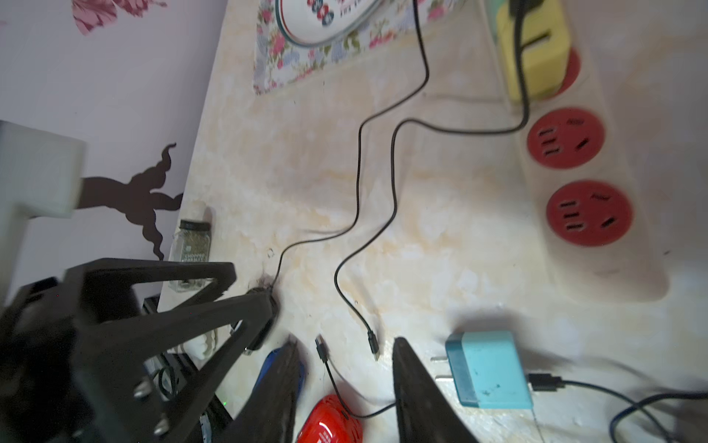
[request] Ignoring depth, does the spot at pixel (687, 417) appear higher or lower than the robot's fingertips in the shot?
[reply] lower
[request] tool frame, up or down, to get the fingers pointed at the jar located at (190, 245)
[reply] down
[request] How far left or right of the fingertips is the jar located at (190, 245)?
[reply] 25.0cm left
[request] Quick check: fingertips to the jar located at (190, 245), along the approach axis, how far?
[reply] 27.1cm
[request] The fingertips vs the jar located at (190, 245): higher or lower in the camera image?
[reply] lower
